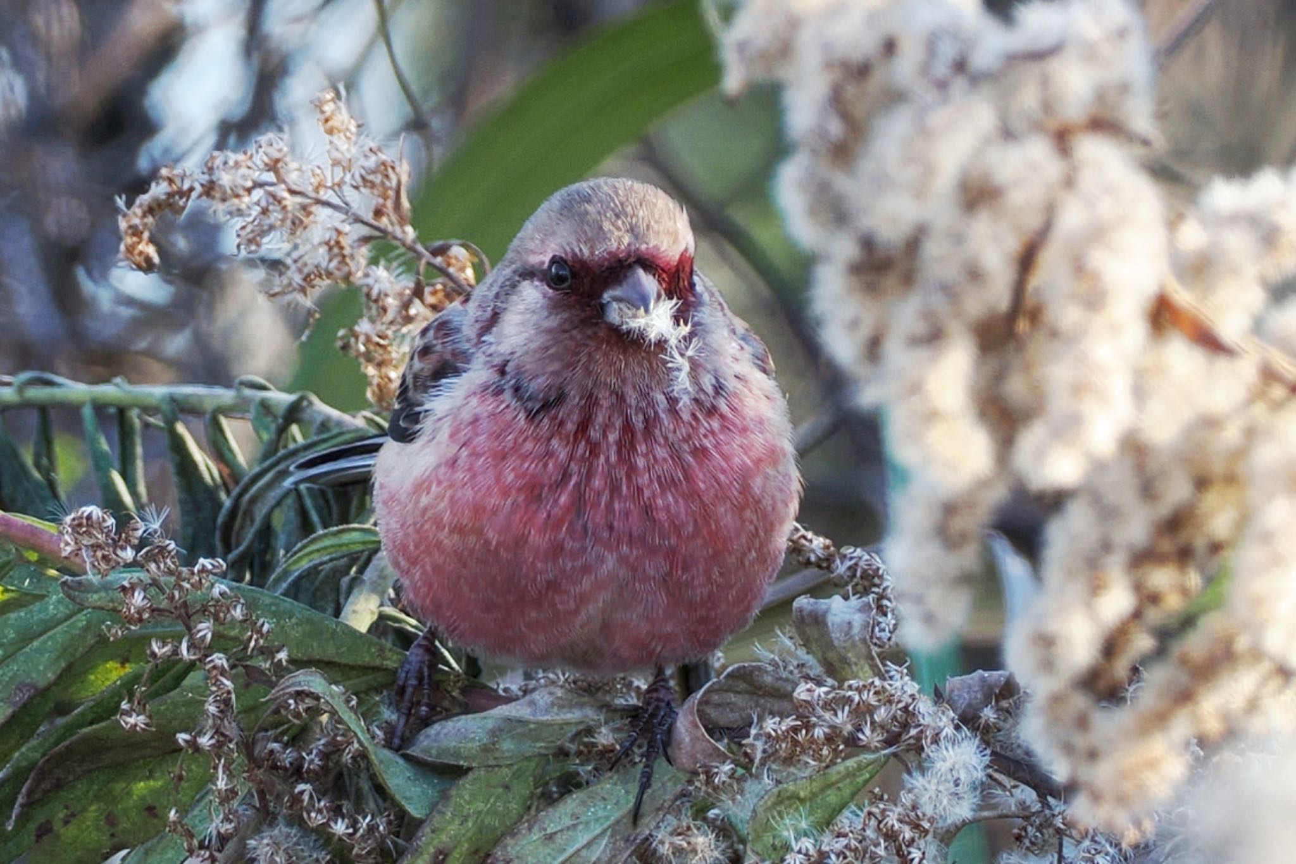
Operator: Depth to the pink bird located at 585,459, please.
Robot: 0.338m.
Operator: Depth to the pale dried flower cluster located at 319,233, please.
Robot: 0.332m.
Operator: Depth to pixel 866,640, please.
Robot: 0.286m.
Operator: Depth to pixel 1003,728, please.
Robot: 0.271m.
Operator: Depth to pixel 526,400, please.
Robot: 0.343m.
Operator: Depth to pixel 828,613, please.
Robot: 0.290m.
